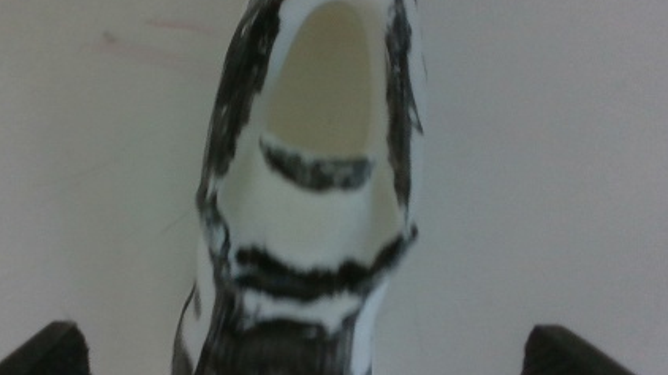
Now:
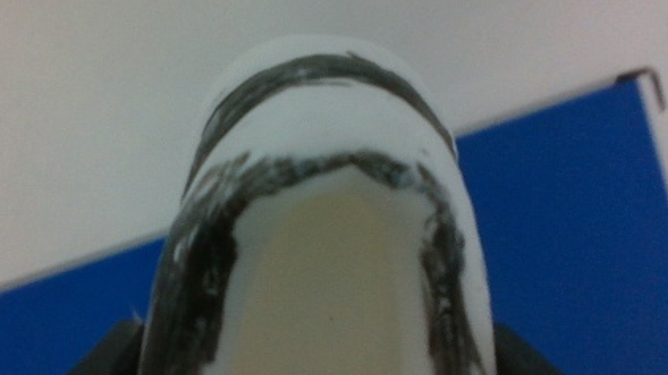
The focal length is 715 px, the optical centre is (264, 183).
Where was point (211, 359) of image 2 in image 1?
moved
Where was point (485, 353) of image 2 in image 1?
on the gripper
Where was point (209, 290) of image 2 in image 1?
moved
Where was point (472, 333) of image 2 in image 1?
on the gripper
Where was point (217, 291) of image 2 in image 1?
moved
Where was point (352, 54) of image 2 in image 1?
out of view
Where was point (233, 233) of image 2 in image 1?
moved
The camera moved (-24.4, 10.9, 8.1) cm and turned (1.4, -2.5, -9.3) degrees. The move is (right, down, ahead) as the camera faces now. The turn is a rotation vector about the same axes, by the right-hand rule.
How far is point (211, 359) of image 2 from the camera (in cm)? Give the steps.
Match in image 1: it moved, so can't triangulate
Estimated depth ≈ 10.1 cm
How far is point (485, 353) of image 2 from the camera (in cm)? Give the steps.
Match in image 1: it moves with the camera, so can't triangulate
Estimated depth ≈ 10.6 cm
